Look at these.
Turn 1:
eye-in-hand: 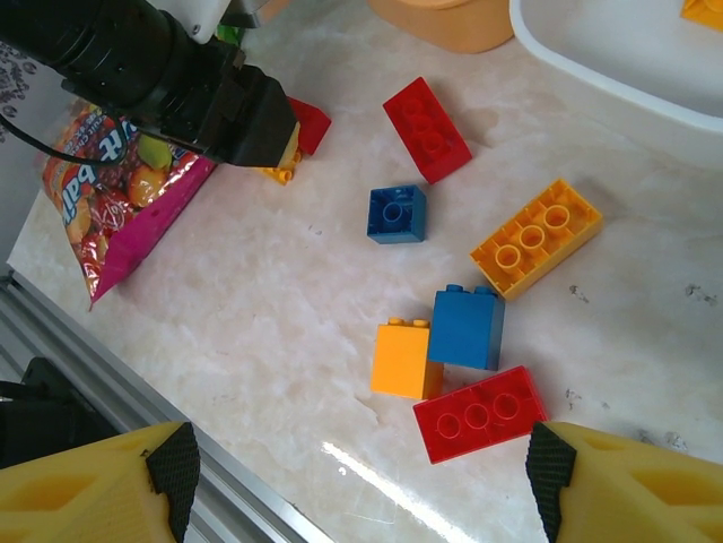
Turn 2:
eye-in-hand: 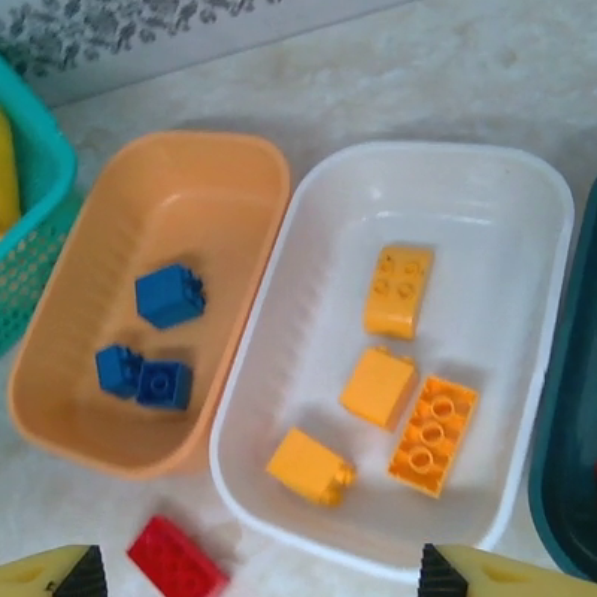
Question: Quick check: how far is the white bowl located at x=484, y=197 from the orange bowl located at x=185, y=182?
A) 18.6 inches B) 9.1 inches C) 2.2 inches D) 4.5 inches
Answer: B

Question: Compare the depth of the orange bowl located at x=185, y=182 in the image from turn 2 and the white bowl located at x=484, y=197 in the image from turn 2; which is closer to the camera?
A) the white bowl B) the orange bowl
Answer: A

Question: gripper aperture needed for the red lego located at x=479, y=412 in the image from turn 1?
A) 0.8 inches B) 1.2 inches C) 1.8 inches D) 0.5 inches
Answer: B

